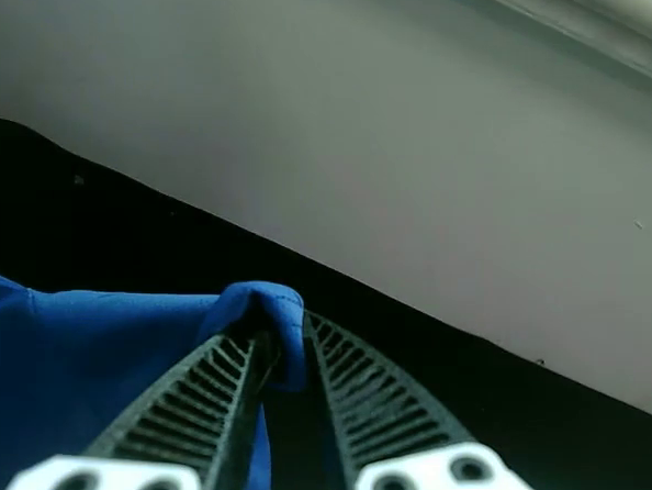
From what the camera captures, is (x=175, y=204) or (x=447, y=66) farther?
(x=175, y=204)

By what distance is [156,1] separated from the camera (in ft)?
1.141

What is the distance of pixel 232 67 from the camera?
367mm

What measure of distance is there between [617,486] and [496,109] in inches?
11.29

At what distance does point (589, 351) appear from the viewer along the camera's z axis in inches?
16.77

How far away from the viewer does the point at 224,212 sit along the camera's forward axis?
0.434m

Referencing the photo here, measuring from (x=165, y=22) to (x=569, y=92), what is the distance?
0.282m

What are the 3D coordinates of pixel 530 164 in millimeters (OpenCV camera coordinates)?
(147, -58, 356)

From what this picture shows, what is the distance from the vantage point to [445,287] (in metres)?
0.426

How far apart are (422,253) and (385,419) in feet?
1.096

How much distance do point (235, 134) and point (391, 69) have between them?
139 millimetres

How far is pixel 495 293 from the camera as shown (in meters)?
0.419

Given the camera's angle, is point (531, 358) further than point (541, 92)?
Yes

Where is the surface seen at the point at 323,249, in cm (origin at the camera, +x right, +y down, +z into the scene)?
(-0.2, 0.4, 43.3)

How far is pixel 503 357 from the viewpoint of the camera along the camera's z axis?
41.4 cm

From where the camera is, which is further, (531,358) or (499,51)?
(531,358)

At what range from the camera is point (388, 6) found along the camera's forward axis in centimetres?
30.4

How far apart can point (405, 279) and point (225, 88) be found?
21.7 centimetres

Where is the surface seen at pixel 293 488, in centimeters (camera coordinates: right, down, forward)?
(-2.0, 14.7, 30.2)

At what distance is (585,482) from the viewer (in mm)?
357

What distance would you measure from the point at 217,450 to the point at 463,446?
0.137 ft
